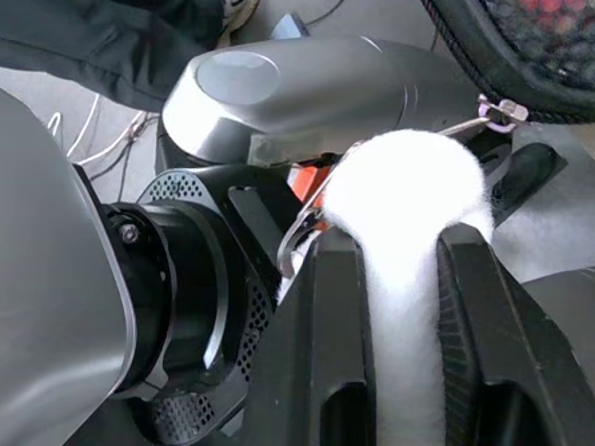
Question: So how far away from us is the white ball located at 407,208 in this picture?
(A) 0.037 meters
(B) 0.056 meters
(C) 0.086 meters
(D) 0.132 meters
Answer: C

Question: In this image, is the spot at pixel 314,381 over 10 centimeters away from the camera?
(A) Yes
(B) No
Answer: B

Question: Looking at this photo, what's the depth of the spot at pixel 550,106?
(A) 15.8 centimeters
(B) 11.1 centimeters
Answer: B

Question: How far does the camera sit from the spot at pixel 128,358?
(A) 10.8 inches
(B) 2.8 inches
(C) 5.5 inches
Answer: C

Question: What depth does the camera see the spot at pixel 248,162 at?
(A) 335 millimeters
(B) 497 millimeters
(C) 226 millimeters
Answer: A

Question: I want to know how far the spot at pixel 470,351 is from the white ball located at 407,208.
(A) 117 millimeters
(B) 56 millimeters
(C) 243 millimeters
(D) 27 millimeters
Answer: D

